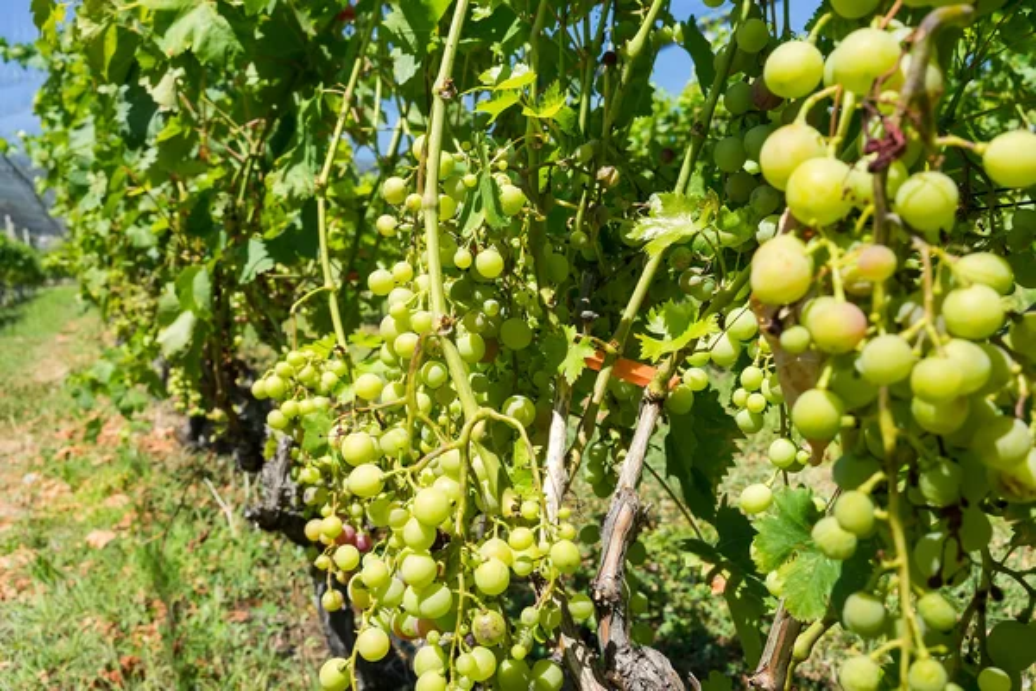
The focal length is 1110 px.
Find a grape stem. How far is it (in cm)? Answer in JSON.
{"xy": [323, 185], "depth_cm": 58.8}
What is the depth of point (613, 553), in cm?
40.2
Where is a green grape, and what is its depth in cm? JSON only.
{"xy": [864, 59], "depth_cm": 28.5}
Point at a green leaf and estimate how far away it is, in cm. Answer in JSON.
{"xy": [701, 451], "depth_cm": 52.7}
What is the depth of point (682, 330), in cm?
40.9
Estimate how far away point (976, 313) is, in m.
0.275
